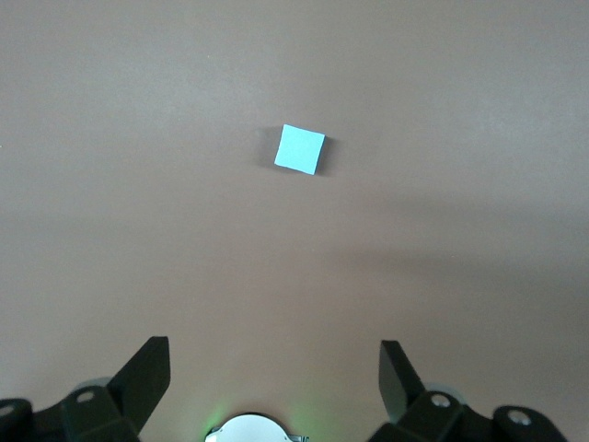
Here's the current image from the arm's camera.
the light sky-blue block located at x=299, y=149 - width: 5.8 cm
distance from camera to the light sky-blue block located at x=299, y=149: 50.9 cm
